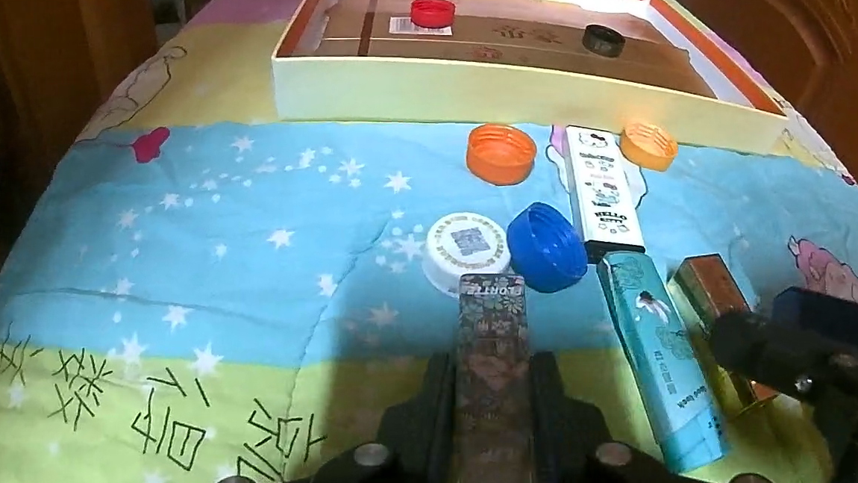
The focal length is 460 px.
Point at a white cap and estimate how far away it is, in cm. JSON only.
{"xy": [463, 242], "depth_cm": 15.3}
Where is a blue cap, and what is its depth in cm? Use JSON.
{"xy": [546, 246], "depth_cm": 15.3}
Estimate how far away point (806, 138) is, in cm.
31.5
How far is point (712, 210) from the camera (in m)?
0.210
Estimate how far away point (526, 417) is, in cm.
10.9
